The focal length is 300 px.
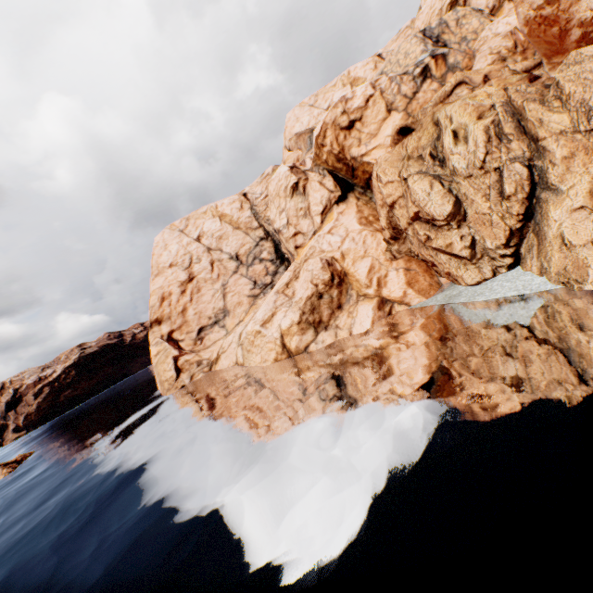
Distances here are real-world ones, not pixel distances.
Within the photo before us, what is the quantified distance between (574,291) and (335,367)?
15.9 metres

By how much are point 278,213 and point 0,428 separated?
9457cm

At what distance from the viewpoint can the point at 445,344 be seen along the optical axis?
19.0 m

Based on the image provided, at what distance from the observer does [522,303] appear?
1925 cm

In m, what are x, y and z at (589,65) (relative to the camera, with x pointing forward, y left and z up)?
(20.78, -20.55, 16.20)

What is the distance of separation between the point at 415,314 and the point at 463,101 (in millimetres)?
17796

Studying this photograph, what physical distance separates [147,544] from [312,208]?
38679mm

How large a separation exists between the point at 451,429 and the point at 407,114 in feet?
123

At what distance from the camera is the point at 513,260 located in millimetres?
22375

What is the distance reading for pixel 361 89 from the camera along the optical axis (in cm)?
3956

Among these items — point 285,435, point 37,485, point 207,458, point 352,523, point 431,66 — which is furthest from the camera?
point 431,66

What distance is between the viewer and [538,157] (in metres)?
19.9

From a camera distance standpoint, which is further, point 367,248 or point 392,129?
point 392,129

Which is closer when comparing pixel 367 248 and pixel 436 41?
pixel 367 248

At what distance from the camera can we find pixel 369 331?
28.0 metres

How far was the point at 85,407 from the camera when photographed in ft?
243

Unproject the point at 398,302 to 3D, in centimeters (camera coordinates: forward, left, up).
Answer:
(2956, -1021, -60)

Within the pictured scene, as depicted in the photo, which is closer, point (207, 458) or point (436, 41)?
point (207, 458)

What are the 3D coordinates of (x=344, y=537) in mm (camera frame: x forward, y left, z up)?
(10055, -1618, -8185)

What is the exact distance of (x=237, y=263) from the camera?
56.5 metres

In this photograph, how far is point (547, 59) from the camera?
89.9 feet

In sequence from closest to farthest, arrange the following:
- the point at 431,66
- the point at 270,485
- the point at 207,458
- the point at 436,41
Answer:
the point at 270,485 < the point at 207,458 < the point at 431,66 < the point at 436,41

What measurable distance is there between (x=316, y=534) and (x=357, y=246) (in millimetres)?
28134
